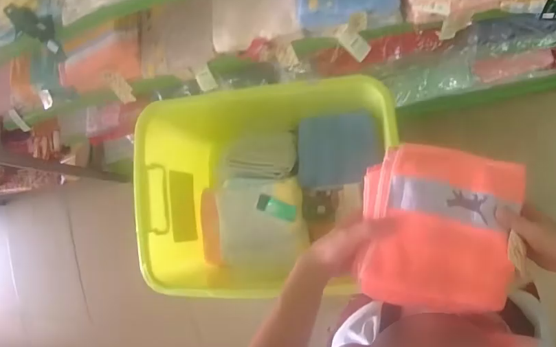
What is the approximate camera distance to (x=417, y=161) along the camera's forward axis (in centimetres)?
48.3

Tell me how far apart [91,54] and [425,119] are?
111.0 cm

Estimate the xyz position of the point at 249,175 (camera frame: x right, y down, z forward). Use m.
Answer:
(-0.062, 0.006, 0.920)

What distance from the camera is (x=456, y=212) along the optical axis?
1.480 ft

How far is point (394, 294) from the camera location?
46.8 centimetres

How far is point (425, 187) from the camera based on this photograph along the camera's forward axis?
47.3cm

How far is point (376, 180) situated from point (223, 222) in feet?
1.586

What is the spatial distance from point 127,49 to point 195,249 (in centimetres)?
48.8

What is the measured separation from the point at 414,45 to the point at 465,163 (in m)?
0.592

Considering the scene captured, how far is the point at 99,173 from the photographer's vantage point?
1.711 metres

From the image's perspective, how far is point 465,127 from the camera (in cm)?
143.2

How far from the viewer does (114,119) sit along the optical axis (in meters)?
1.250

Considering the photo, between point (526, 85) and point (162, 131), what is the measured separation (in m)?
1.173

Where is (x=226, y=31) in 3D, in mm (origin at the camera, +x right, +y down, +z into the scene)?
(-112, -271, 799)

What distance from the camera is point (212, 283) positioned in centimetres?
101.6

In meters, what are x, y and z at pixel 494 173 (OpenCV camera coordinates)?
(0.258, 0.005, 0.458)

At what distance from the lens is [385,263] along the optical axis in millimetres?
469
